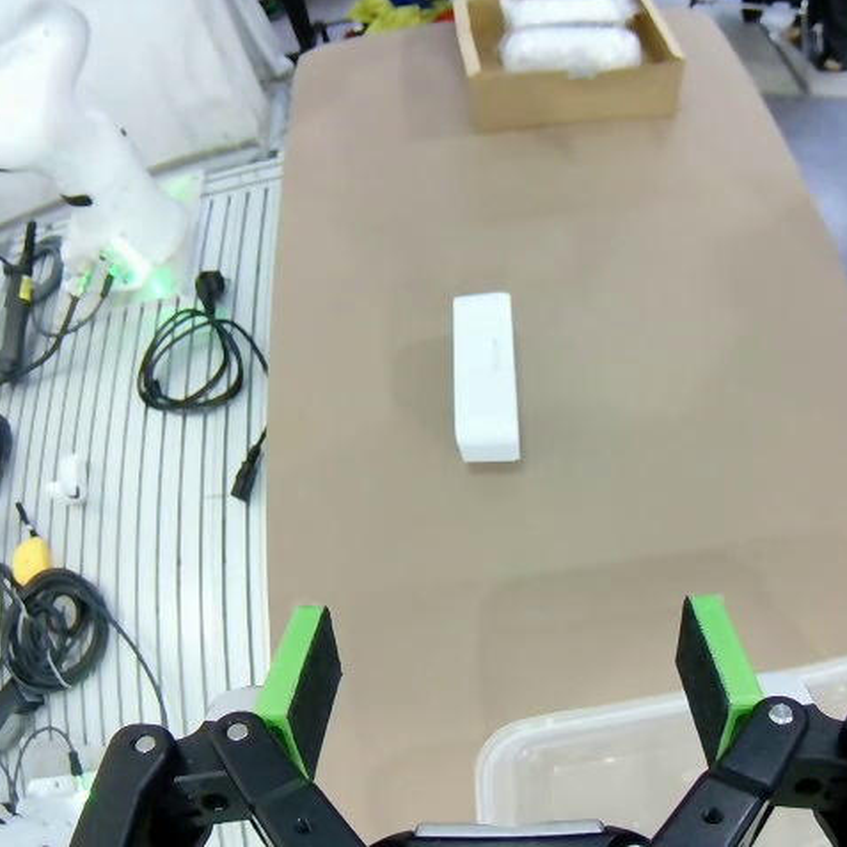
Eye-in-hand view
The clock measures five centimetres across.
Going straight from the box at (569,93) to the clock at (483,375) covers thirty-seven centimetres.
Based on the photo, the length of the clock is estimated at fourteen centimetres.
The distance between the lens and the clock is fifty centimetres.
